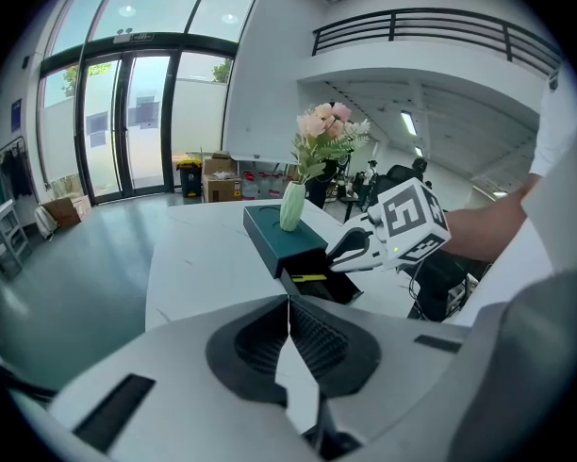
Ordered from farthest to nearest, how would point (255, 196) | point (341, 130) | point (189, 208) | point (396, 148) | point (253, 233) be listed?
point (396, 148), point (255, 196), point (189, 208), point (253, 233), point (341, 130)

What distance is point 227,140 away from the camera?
2105mm

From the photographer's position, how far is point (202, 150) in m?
2.132

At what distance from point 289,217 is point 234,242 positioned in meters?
0.179

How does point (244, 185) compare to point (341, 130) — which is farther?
point (244, 185)

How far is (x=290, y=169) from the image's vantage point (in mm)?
2756

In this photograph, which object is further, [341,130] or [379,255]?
[341,130]

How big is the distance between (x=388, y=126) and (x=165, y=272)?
17.529 ft

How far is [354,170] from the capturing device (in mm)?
4229

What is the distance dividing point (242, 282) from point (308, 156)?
0.998ft

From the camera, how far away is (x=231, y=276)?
30.2cm

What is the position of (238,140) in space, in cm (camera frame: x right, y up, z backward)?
(-90.6, 160.6, -219.8)

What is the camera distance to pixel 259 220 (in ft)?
1.289

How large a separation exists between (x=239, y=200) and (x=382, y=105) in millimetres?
3796

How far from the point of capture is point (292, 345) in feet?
0.687

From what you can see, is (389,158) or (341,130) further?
(389,158)

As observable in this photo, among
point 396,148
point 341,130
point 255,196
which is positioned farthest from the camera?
point 396,148

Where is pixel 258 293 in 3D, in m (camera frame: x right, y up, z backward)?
(-0.062, -0.132, -0.283)

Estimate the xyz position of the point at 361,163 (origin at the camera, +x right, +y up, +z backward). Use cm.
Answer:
(246.5, 225.8, -419.2)

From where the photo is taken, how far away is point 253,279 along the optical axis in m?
0.310

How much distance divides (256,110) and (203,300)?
2931 millimetres

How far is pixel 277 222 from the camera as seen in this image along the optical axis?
1.331 feet

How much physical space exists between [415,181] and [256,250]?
36.9 centimetres
